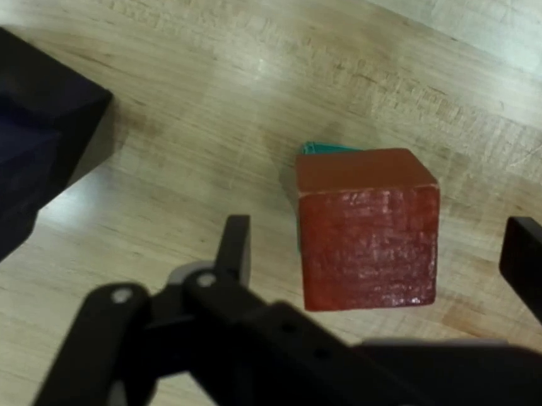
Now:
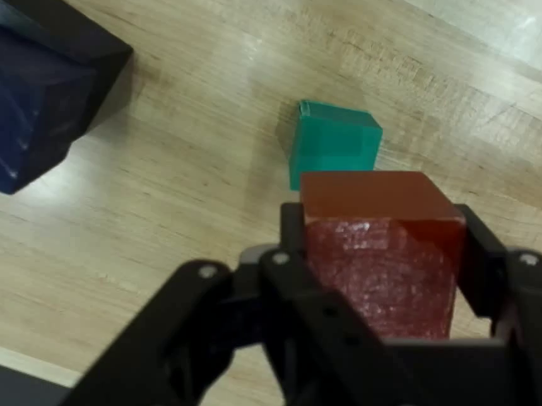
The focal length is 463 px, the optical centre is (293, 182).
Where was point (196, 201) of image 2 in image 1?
[193, 259]
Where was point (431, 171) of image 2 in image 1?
[460, 214]
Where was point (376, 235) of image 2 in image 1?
moved
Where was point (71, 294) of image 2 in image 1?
hidden
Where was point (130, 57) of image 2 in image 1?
[110, 104]
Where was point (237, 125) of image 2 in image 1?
[235, 173]
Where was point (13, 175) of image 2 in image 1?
out of view
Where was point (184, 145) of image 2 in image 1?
[176, 199]
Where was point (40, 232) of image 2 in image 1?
[21, 300]
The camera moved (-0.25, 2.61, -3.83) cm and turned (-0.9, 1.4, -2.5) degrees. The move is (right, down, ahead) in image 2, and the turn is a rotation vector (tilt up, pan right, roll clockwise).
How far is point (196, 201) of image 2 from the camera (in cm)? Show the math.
Same point in image 1: (193, 259)
Lens distortion: small
With the camera's turn undone = (193, 259) rotated by (0.9, -1.4, 2.5) degrees = (178, 247)
Shift in y = 247 - 201 = 46 px
Pixels from centre = 247 - 182 = 65 px
Depth = (focal length · move down - pixels from centre · move ahead) / shift = (463 · 2.61 - 65 · (-3.83)) / 46 = (1208.43 - (-248.95)) / 46 = 1457.38 / 46 = 31.7 cm
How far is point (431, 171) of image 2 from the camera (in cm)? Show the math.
Same point in image 1: (460, 214)
Lens distortion: small
With the camera's turn undone = (460, 214) rotated by (0.9, -1.4, 2.5) degrees = (446, 213)
Shift in y = 213 - 171 = 42 px
Pixels from centre = 213 - 182 = 31 px
Depth = (focal length · move down - pixels from centre · move ahead) / shift = (463 · 2.61 - 31 · (-3.83)) / 42 = (1208.43 - (-118.73)) / 42 = 1327.16 / 42 = 31.6 cm
